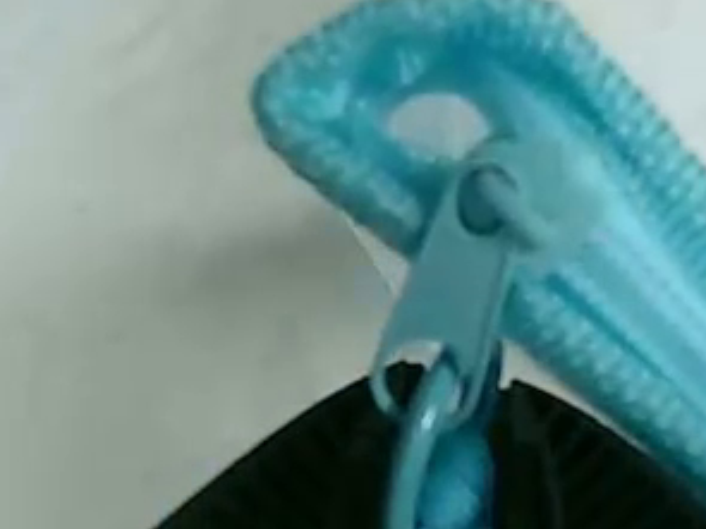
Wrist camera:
Which is nearer in depth, the point at 84,178 or the point at 599,475?

The point at 599,475 is closer to the camera.

Give me the direct distance from the point at 688,104 to the point at 420,487. No need to be exact.

About 188 mm.

Depth reading at the point at 68,101? No need to be exact.

Roughly 295 mm from the viewpoint.

What is the distance between the camera and the point at 65,511? No need to be exact.

Close to 283 mm.

Looking at this photo, is the point at 29,257 or the point at 420,487 farther from where the picture was taken?

Farther: the point at 29,257

